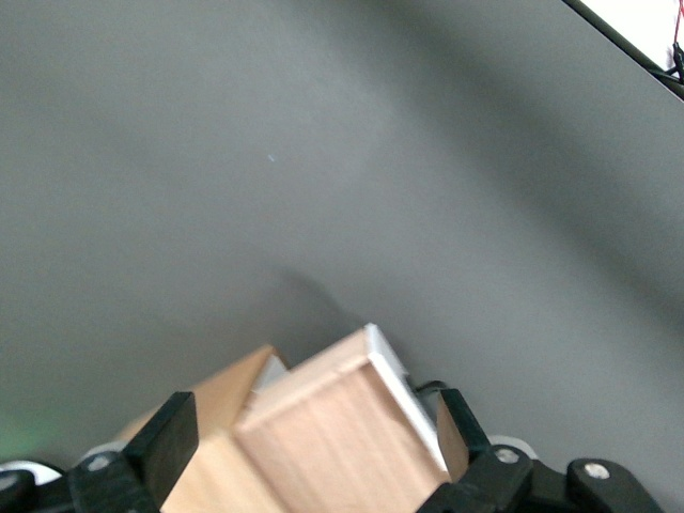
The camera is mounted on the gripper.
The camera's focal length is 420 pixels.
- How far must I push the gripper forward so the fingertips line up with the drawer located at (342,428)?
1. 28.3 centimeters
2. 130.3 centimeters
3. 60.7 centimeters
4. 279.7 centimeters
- 1
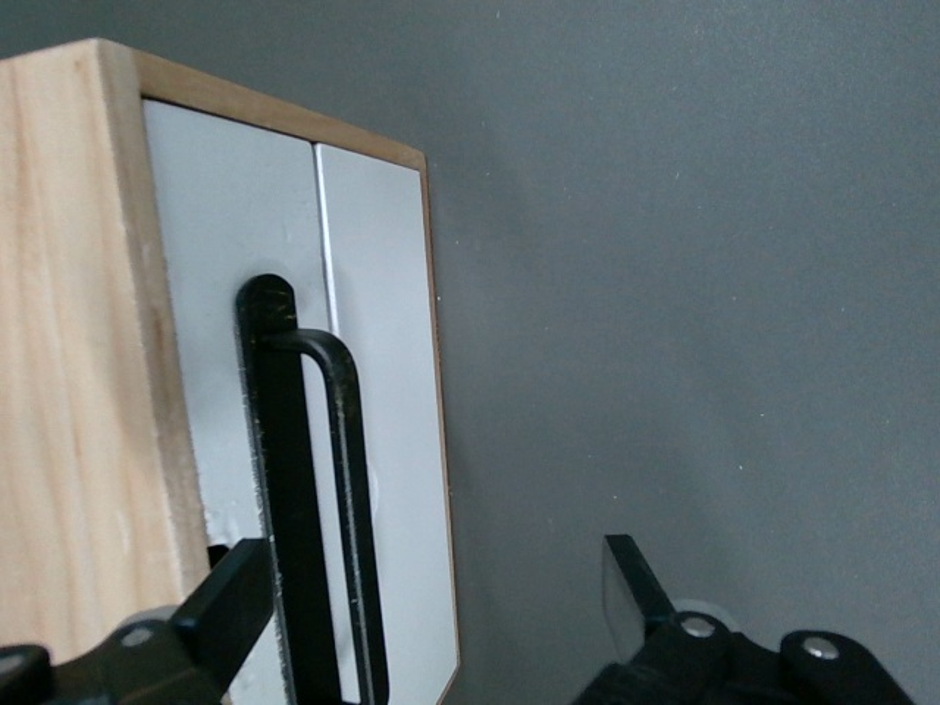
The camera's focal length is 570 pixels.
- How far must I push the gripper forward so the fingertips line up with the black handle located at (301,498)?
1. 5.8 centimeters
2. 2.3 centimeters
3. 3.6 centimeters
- 1
